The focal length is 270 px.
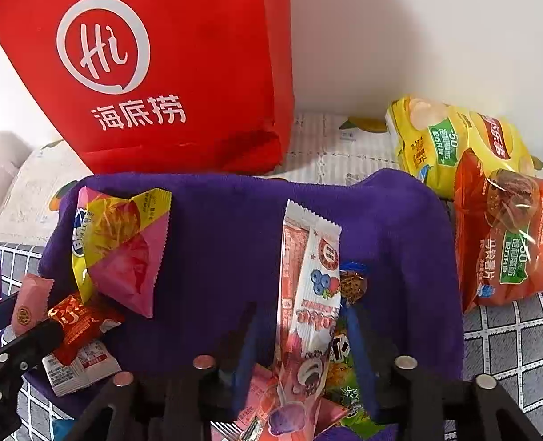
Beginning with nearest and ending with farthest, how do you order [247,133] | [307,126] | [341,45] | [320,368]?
[320,368]
[247,133]
[341,45]
[307,126]

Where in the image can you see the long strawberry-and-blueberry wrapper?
[306,330]

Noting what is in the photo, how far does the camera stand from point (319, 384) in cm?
9.5

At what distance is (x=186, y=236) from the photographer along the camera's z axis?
0.704 feet

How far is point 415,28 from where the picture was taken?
0.19 m

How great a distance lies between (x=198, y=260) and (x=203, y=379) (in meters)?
0.14

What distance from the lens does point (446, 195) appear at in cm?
19.6

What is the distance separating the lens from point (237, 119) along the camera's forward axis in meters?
0.19

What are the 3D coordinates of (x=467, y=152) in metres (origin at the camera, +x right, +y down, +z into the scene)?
(0.158, -0.060, 0.177)

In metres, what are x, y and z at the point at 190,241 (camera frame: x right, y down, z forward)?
(-0.065, 0.016, 0.213)

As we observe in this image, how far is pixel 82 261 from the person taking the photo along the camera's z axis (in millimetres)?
172

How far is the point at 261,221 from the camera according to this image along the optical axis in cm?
20.9

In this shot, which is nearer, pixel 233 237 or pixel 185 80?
pixel 185 80

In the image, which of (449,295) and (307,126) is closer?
(449,295)

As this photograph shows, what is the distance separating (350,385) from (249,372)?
6.6cm

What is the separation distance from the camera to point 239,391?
6.8cm

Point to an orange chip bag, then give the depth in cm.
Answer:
(521, 241), 13.8 cm

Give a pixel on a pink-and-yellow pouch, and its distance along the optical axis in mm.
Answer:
[121, 249], 180 mm

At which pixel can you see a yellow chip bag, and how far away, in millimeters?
(454, 143), 188 millimeters

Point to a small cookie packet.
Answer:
(353, 285)

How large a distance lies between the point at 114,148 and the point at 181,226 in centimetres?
11.0

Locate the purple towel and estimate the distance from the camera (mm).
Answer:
(220, 249), 207 mm

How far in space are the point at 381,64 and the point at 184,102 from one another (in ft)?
0.66
